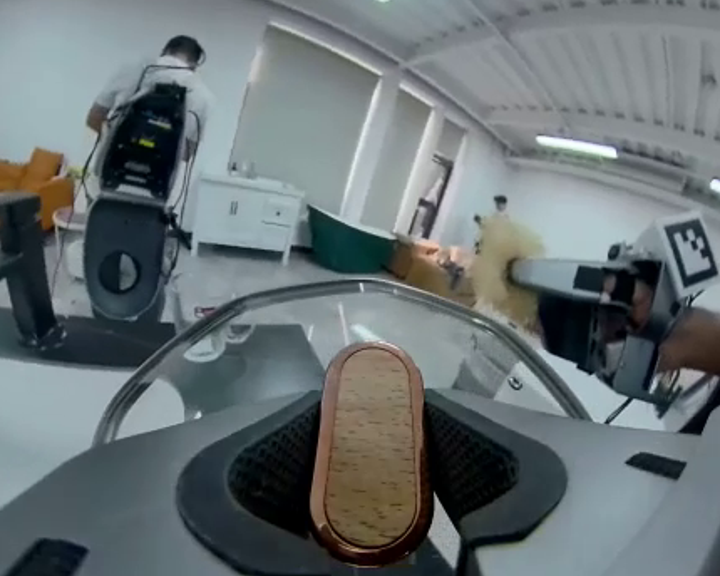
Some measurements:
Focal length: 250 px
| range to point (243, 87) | 209 centimeters |
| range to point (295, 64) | 221 centimeters |
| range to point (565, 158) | 338 centimeters |
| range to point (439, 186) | 388 centimeters |
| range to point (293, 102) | 243 centimeters |
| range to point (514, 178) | 434 centimeters |
